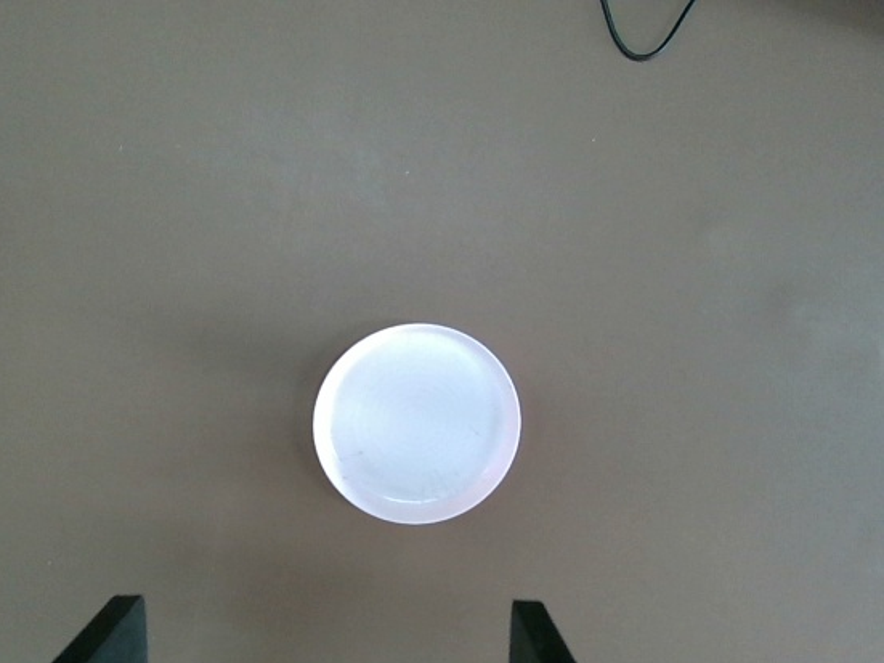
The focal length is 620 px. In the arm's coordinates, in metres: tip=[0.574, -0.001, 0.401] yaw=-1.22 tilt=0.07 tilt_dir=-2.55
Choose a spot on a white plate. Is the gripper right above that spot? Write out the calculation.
White plate: at (419, 408)
Spot straight below the gripper: (350, 373)
Error right in the image ≈ 0.061 m
Error up in the image ≈ -0.033 m
Image right, in the arm's axes = (cos(yaw), sin(yaw)) = (cos(-1.22), sin(-1.22)) = (0.344, -0.939)
Image up, in the arm's axes = (-sin(yaw), cos(yaw)) = (0.939, 0.344)
Move = error right · image right + error up · image up = 0.061 · (0.344, -0.939) + (-0.033) · (0.939, 0.344) = (-0.010, -0.069) m
Target = tip + move = (0.574, -0.001) + (-0.010, -0.069) = (0.564, -0.070) m
Distance to move = √((-0.010)² + (-0.069)²) = 0.070 m
Lined up (within 0.02 m)? 0.070 ≥ 0.02, so no
